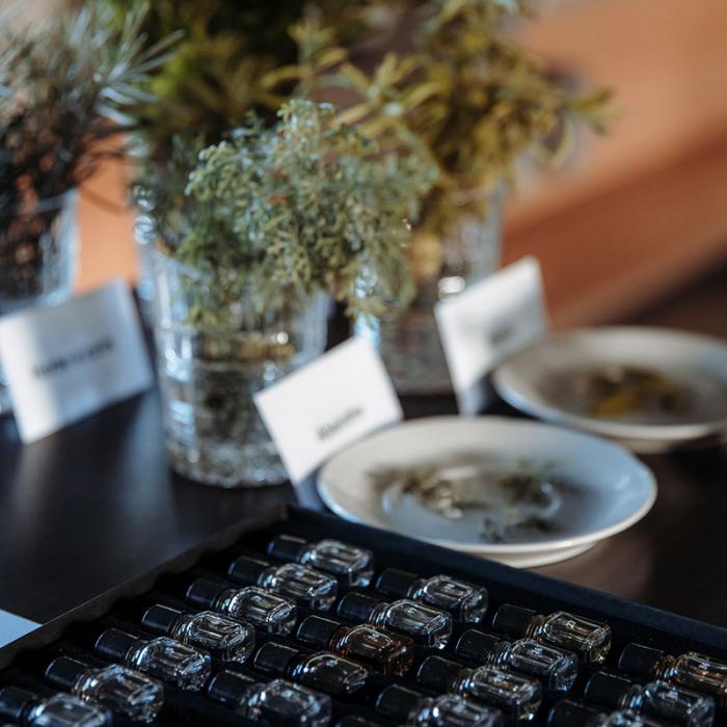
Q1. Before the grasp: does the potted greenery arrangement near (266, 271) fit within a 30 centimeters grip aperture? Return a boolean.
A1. True

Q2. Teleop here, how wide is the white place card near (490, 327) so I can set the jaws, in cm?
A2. 5 centimeters

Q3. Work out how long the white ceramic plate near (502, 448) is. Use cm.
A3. 16 centimeters

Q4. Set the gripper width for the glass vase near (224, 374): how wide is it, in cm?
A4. 8 centimeters

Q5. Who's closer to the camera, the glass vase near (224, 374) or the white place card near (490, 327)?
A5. The glass vase

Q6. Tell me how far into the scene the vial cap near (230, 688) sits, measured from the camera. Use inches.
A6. 27 inches

